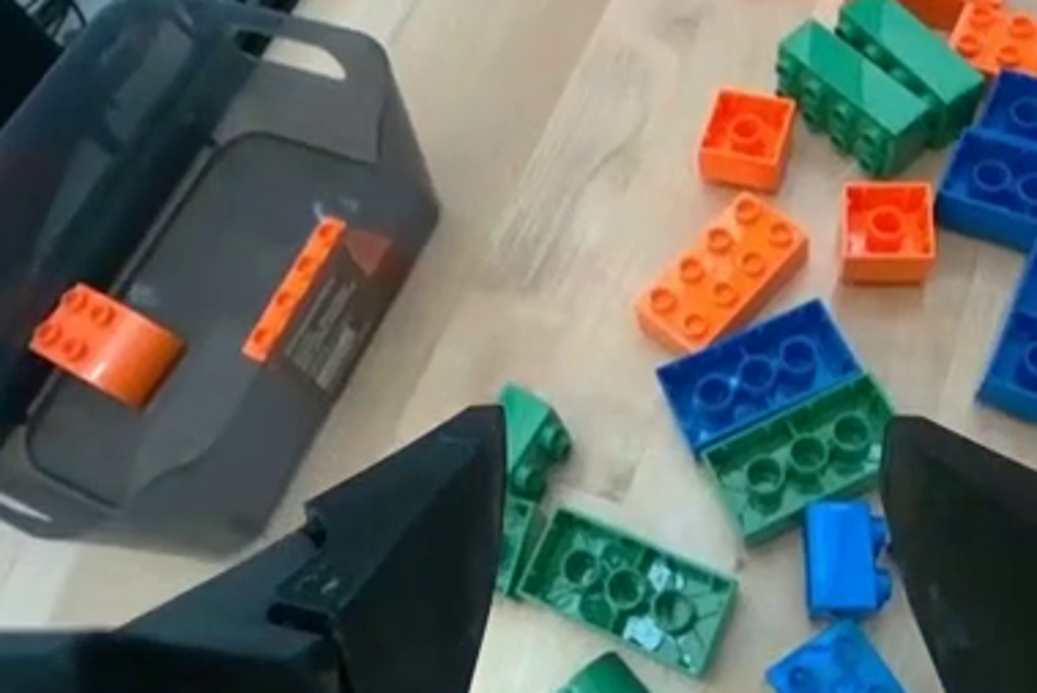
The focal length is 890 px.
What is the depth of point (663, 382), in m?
0.316
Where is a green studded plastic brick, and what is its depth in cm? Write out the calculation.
Pixel: (603, 576)
Edges: (536, 550), (722, 631)
Apparent size = √((722 − 536)² + (631 − 550)²) = 203 px
Actual size ≈ 6.7 cm
Distance = focal length × actual size / apparent size = 890 × 6.7 / 203 = 29.4 cm
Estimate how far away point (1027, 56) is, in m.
0.352
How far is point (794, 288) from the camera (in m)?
0.344
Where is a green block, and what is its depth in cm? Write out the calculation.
Pixel: (805, 456)
Edges: (723, 502), (889, 418)
Apparent size = √((889 − 723)² + (502 − 418)²) = 186 px
Actual size ≈ 6.4 cm
Distance = focal length × actual size / apparent size = 890 × 6.4 / 186 = 30.6 cm
